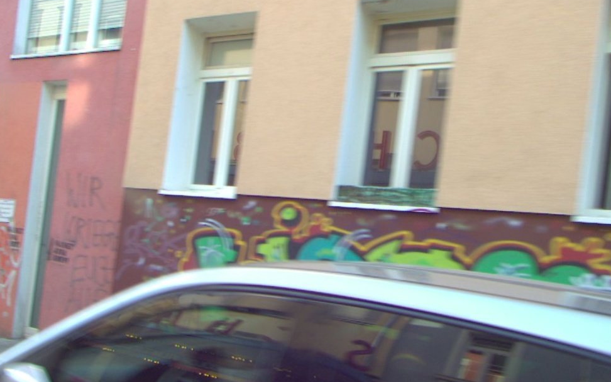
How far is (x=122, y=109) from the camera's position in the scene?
23.9 ft

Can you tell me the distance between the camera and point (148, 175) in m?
6.76

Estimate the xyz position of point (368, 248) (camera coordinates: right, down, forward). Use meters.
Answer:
(0.54, 0.49, 5.44)

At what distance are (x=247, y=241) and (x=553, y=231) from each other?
8.98ft

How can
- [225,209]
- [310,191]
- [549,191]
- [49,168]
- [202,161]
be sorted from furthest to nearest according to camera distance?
[49,168], [202,161], [225,209], [310,191], [549,191]

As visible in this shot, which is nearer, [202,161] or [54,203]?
[202,161]

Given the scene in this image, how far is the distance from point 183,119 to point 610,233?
4.37 m

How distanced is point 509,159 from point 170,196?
11.3 ft

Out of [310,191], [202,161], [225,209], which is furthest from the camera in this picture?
[202,161]

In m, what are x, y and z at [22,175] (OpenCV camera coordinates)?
(-3.69, -0.20, 8.03)

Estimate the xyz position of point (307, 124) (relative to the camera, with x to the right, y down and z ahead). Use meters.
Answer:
(0.01, -0.58, 5.93)

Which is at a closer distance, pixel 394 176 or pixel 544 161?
pixel 544 161

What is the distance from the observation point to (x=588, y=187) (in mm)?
5001

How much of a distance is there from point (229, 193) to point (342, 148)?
1.52m

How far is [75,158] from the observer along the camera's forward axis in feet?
24.9

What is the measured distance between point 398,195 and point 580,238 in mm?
1479

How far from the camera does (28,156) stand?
800cm

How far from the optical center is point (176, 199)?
6.52 m

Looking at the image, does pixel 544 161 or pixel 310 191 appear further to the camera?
pixel 310 191

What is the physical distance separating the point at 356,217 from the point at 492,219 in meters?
1.18

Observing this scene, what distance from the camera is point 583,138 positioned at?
15.7 feet

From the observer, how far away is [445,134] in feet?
17.2

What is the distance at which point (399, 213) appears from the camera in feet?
17.6
